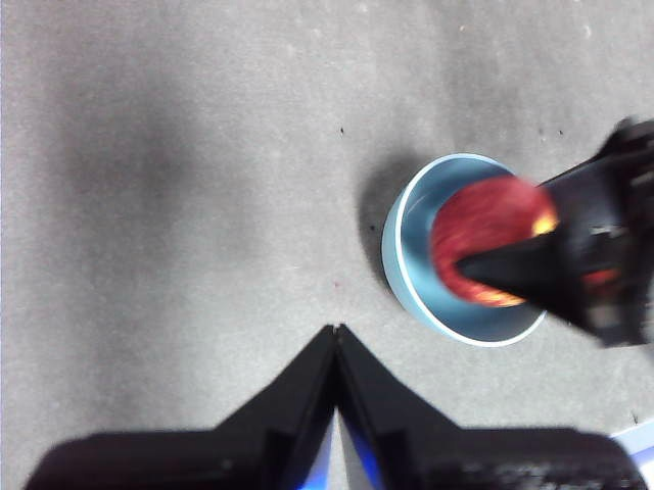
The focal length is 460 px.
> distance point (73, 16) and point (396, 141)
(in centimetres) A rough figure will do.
roughly 22 centimetres
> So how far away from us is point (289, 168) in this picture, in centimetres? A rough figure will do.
roughly 30 centimetres
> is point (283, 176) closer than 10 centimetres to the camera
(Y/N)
N
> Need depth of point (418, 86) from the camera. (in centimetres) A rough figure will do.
roughly 36 centimetres
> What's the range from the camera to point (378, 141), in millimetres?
roughly 334 millimetres
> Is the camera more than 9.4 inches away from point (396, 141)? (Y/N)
Y
